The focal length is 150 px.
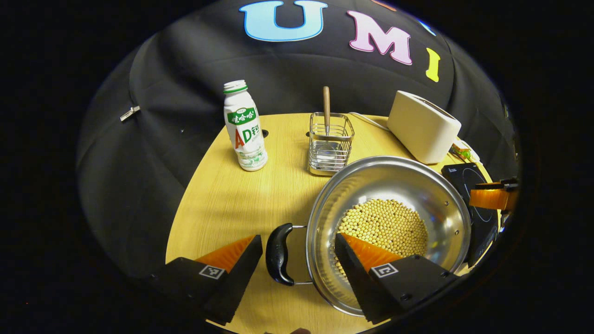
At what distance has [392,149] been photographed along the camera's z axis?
1.235 ft

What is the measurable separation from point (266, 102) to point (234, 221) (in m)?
0.52

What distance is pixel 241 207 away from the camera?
0.748 feet

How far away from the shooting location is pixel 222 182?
0.869ft

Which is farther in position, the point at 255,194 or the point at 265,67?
the point at 265,67

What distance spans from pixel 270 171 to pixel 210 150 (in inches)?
7.52

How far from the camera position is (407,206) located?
0.21 meters

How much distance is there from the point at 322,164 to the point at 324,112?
0.405 ft

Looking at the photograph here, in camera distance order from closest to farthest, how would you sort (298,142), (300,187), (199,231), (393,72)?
(199,231) < (300,187) < (298,142) < (393,72)

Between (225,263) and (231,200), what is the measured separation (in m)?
0.17

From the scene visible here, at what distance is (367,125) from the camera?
1.565ft

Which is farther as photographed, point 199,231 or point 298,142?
point 298,142

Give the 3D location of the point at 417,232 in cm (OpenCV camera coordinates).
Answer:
(20.1, 12.1, 17.4)

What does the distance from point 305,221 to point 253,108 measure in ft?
0.71

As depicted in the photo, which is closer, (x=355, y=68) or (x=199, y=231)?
(x=199, y=231)

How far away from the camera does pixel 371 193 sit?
0.761 ft

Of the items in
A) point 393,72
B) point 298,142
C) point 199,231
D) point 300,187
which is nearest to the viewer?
point 199,231

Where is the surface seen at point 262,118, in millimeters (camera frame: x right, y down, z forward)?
(-131, -205, 492)

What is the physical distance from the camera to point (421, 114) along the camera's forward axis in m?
0.27

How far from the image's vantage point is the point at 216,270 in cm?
6.4

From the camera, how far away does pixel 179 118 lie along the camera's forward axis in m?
0.42

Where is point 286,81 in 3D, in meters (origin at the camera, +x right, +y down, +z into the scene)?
(-0.051, -0.384, 0.478)

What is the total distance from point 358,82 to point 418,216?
60.8 cm
